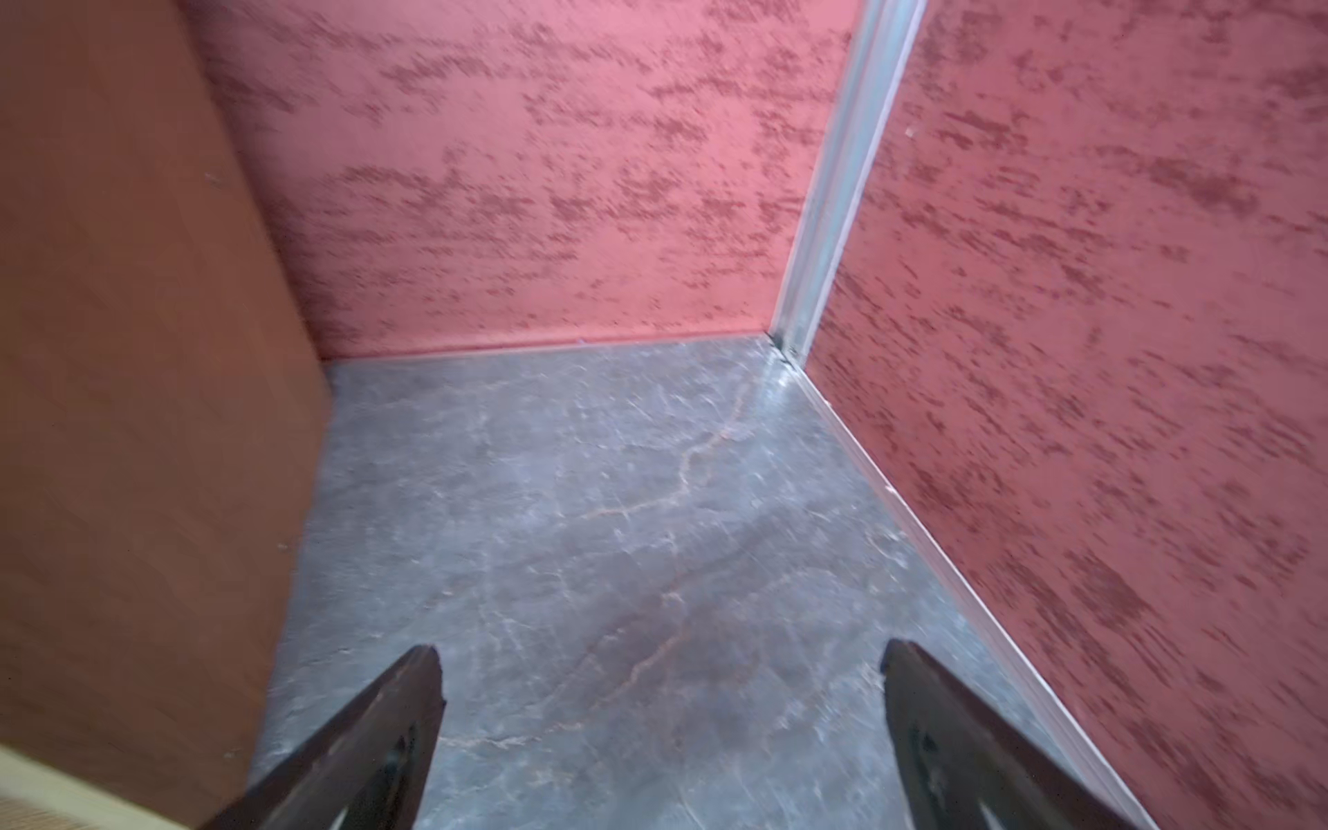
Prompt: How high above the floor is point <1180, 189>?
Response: Approx. 21.5 cm

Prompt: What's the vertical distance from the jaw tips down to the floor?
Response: Approx. 16.2 cm

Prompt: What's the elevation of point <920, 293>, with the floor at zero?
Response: Approx. 10.1 cm

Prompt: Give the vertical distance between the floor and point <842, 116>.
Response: Approx. 19.2 cm

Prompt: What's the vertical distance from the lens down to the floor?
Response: Approx. 26.2 cm

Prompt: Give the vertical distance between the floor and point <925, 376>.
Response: Approx. 5.2 cm

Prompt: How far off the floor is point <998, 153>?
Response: Approx. 20.2 cm

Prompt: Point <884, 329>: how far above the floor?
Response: Approx. 5.8 cm

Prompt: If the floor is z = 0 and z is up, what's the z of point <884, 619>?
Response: Approx. 0.0 cm

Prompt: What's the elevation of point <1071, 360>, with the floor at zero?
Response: Approx. 12.4 cm

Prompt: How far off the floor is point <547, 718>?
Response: Approx. 0.0 cm

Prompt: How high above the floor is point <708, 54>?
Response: Approx. 22.3 cm

